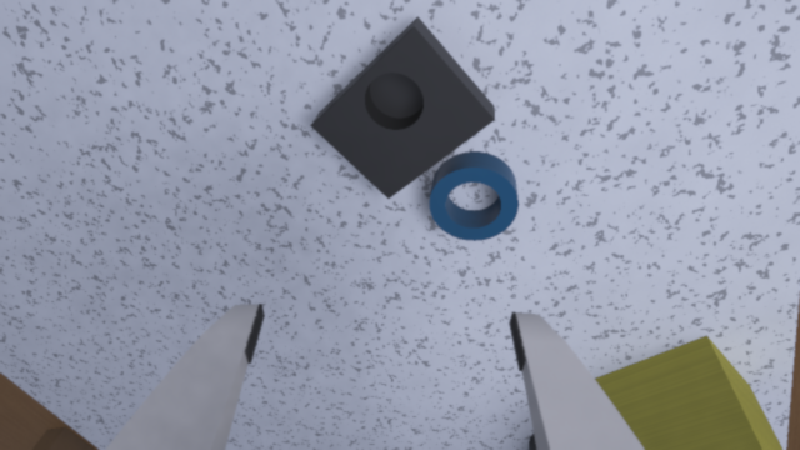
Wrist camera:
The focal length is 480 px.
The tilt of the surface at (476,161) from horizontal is 89 deg.
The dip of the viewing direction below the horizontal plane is 53 deg.
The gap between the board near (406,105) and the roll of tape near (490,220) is 1 cm.
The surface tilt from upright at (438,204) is 90 deg.
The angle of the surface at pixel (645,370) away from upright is 0 deg.
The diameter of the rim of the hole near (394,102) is 3 cm.
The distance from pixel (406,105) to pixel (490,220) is 8 cm.
